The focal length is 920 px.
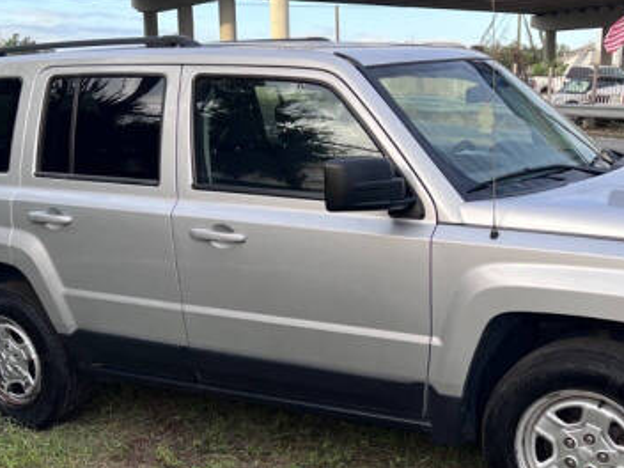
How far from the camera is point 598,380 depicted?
3.10 meters

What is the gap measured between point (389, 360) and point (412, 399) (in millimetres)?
179

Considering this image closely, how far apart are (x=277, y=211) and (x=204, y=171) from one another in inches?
17.0

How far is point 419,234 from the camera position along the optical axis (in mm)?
3442

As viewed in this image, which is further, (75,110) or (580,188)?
(75,110)

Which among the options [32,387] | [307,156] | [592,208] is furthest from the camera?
[32,387]

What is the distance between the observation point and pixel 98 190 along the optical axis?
172 inches

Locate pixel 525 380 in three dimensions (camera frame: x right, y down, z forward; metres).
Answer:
(0.77, 0.52, 3.24)

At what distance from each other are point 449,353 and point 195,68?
1.68 meters

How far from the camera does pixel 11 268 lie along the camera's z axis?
4880 millimetres

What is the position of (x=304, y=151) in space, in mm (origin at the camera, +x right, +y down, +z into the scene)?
(-29, -338, 3868)

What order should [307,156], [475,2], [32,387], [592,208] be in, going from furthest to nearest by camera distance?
1. [475,2]
2. [32,387]
3. [307,156]
4. [592,208]

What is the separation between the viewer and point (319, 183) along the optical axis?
3780 millimetres

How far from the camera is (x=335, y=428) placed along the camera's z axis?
4.58m

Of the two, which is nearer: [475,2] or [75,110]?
[75,110]

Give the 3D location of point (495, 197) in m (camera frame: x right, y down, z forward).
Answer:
(0.68, -0.14, 3.39)

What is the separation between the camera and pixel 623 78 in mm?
27394

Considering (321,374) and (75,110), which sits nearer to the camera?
(321,374)

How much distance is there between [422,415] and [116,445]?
173 centimetres

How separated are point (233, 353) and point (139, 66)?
1.36 meters

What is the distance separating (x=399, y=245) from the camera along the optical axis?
3483 millimetres

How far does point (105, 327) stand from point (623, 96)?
23728 millimetres

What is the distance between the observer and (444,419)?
3500 millimetres
